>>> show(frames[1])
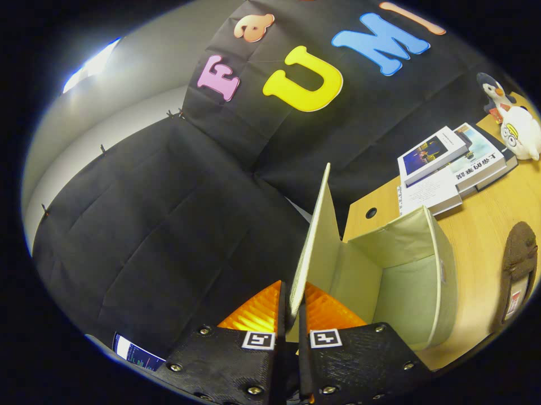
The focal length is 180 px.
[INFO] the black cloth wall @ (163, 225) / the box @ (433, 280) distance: 0.909 metres
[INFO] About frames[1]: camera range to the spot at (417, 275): 0.259 metres
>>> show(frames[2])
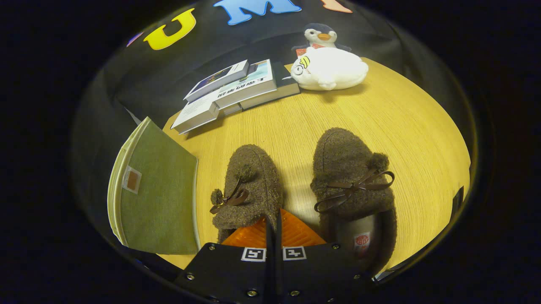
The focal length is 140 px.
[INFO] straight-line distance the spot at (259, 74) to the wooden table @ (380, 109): 0.319 metres
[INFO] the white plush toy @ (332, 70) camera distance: 0.223 metres
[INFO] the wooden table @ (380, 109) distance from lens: 0.214 metres
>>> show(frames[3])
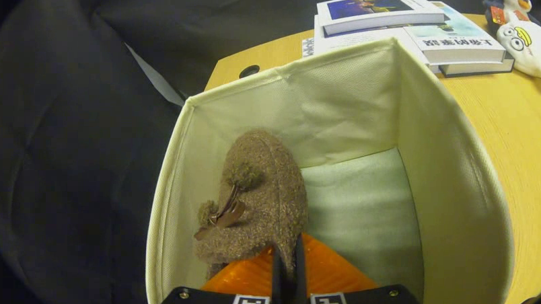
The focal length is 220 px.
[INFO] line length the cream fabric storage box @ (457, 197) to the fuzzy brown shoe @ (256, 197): 0.124 metres
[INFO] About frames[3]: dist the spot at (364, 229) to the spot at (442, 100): 0.170 metres
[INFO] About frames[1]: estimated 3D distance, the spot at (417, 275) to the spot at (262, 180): 0.960 metres
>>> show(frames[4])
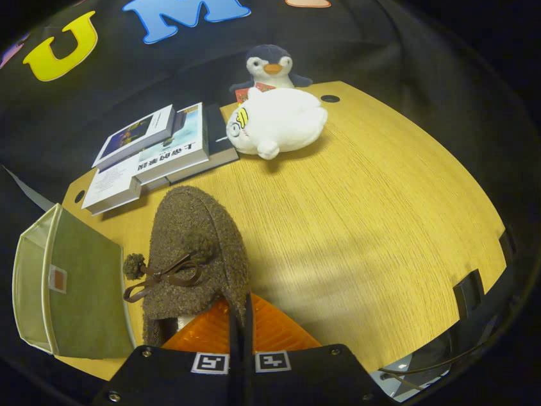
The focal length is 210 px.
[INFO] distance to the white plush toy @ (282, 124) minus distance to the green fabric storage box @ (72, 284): 0.173 metres
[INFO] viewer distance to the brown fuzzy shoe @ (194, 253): 0.128 metres
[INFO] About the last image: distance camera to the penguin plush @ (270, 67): 0.356 metres
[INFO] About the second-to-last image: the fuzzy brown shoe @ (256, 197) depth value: 0.135 metres
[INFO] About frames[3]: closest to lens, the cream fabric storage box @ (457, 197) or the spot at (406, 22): The cream fabric storage box @ (457, 197)
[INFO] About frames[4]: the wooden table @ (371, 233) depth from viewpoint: 0.283 metres
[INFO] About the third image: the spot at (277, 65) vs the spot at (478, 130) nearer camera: The spot at (478, 130)
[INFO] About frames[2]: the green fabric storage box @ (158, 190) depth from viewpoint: 0.167 metres
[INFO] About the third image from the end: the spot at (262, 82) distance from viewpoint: 0.274 metres
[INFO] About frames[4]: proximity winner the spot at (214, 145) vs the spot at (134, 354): The spot at (134, 354)
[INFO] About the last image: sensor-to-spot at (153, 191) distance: 0.418 metres
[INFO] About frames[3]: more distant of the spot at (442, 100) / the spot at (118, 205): The spot at (118, 205)
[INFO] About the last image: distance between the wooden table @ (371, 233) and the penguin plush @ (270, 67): 0.405 metres
